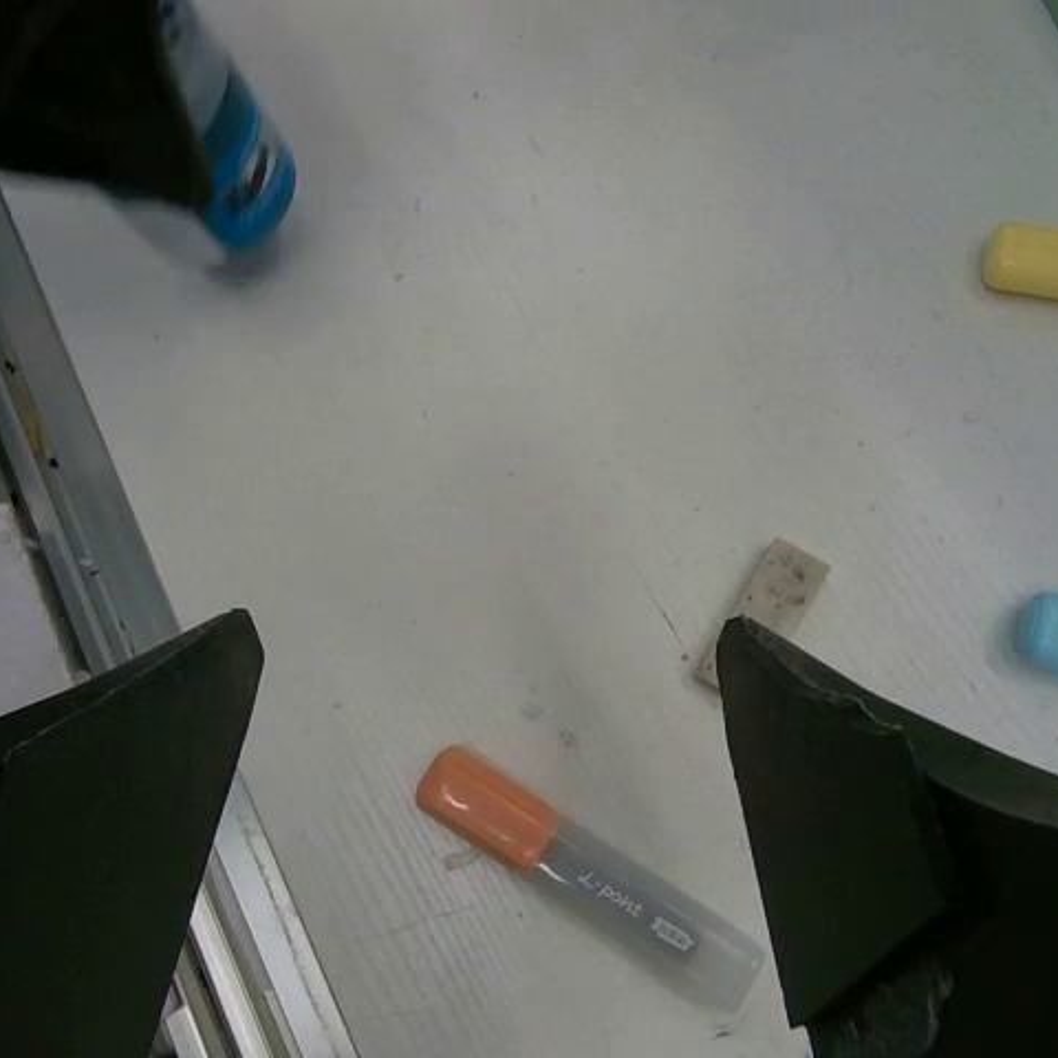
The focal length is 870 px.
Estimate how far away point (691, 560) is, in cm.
30.1
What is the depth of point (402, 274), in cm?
34.4
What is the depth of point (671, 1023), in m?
0.264
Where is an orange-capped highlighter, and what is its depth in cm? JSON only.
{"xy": [494, 814], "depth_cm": 27.1}
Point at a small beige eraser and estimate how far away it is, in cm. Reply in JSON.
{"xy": [783, 585], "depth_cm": 28.4}
